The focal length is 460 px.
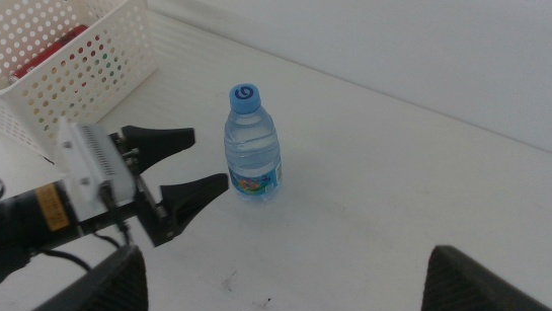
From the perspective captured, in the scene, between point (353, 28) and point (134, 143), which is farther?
point (353, 28)

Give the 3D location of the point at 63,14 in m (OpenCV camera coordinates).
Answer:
(-0.344, -0.228, 0.736)

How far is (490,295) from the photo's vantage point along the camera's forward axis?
0.09 metres

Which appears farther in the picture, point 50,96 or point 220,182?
point 50,96

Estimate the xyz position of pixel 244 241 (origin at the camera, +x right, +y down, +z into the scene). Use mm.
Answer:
(-38, 104, 551)

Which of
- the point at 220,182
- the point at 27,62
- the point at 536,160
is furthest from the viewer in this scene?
the point at 27,62

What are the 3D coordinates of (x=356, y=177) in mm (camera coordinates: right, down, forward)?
(106, 30, 614)

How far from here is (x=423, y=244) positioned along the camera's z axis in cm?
54.4

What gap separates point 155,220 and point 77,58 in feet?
1.00

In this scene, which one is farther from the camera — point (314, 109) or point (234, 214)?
point (314, 109)

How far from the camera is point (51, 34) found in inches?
28.70

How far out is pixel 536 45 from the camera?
0.54 metres

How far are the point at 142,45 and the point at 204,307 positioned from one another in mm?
402

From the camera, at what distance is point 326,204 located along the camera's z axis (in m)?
0.59

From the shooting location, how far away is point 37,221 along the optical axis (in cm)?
37.5

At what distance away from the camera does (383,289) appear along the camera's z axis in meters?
0.51

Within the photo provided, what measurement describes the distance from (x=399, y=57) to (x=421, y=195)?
0.20 meters

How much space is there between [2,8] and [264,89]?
393 millimetres

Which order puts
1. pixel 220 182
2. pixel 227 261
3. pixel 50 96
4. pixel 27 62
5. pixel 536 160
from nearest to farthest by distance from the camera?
pixel 220 182 → pixel 227 261 → pixel 50 96 → pixel 536 160 → pixel 27 62

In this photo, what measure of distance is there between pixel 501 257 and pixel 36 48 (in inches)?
28.29

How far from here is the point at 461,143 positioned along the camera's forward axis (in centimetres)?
64.0

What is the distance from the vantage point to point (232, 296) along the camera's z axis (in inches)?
19.95

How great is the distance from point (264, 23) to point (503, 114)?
1.278 ft
